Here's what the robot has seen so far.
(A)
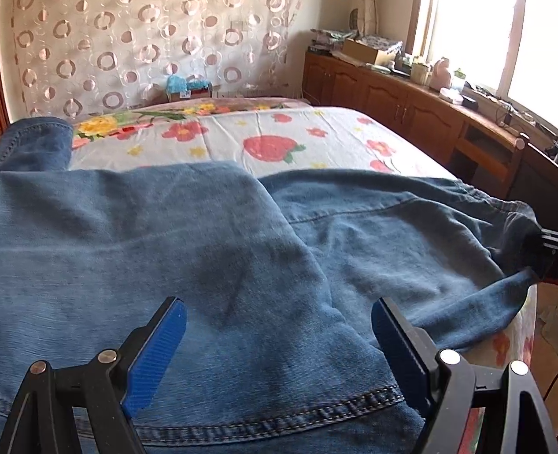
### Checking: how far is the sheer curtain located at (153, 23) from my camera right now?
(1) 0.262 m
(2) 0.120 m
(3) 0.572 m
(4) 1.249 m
4

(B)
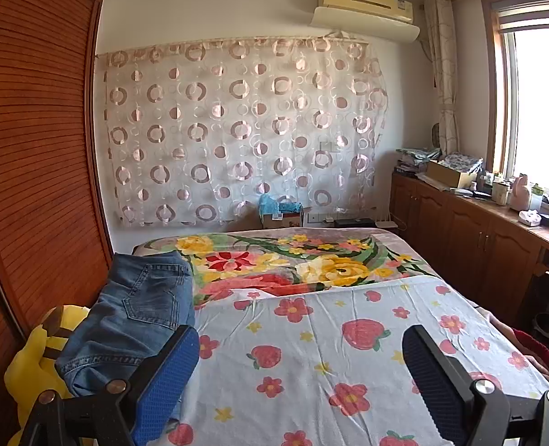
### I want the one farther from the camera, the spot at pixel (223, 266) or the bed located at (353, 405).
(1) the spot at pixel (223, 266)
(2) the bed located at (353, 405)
1

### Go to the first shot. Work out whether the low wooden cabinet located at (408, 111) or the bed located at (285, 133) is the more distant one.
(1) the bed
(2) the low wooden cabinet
2

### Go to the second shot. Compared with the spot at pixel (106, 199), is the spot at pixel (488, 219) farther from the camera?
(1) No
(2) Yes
1

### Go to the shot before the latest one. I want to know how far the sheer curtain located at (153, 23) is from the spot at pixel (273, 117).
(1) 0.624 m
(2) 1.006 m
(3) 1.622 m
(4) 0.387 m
3

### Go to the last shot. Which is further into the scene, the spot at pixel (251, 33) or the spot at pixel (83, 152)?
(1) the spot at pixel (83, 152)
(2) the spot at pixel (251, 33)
2

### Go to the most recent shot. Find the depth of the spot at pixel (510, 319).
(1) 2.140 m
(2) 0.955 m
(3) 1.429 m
2

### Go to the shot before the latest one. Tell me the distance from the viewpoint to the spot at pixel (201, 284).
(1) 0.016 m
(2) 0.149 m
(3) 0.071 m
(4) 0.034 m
2

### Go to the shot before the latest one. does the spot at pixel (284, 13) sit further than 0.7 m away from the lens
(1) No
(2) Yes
2

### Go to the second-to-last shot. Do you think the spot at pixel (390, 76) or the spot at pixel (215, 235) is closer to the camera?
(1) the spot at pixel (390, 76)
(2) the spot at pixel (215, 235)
2

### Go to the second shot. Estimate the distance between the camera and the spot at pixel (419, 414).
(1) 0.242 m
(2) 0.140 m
1

